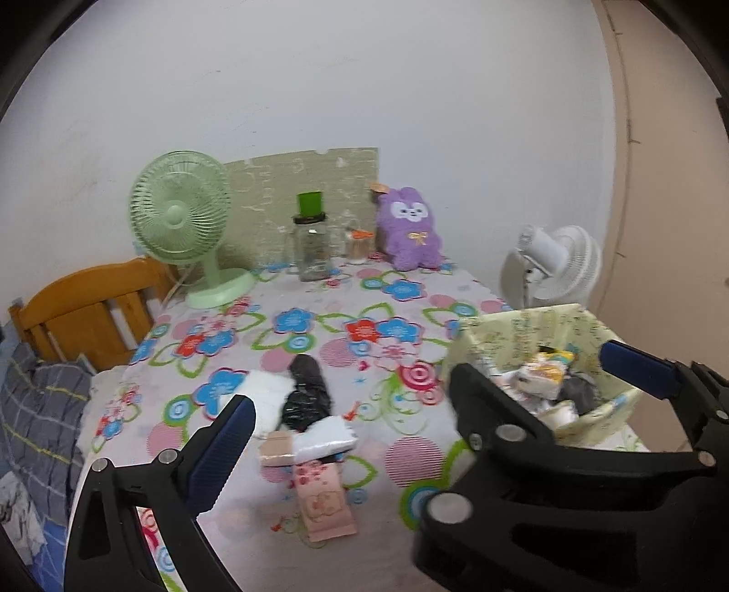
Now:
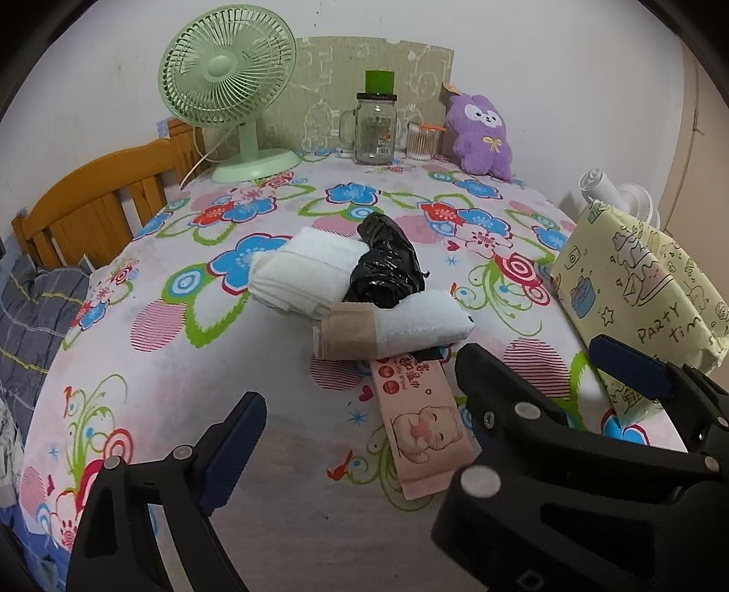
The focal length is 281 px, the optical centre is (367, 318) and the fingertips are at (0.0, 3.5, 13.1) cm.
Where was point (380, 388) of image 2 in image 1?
[297, 481]
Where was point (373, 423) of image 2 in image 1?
[295, 500]
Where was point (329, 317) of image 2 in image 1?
[267, 441]
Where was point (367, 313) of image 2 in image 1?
[287, 438]
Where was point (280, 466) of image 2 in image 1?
[245, 524]
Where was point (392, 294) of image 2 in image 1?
[304, 422]
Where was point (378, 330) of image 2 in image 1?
[293, 448]
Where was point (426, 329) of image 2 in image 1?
[323, 446]
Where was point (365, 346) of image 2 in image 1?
[286, 458]
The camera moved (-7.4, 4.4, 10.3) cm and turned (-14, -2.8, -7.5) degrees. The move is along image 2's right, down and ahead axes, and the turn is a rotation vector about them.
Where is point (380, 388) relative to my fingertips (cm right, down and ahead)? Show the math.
In image 1: (297, 481)
Lens distortion: too large to triangulate
Depth ~ 14.6 cm
Right of the camera = (x - centre x) * depth / focal length = (380 - 367) * 14.6 / 281 = 0.7 cm
Down from the camera = (y - centre y) * depth / focal length = (388 - 318) * 14.6 / 281 = 3.6 cm
Offset = (right, down, depth) - fingertips = (0.7, 3.6, 14.6) - (0.0, 3.5, 13.1) = (0.7, 0.1, 1.5) cm
Between the fingers? maybe
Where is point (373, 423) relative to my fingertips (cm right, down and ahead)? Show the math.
In image 1: (295, 500)
Lens distortion: too large to triangulate
Depth ~ 14.1 cm
Right of the camera ~ 0.3 cm
Down from the camera ~ 5.5 cm
Offset = (right, down, depth) - fingertips = (0.3, 5.5, 14.1) - (0.0, 3.5, 13.1) = (0.3, 2.0, 1.0) cm
Between the fingers? no
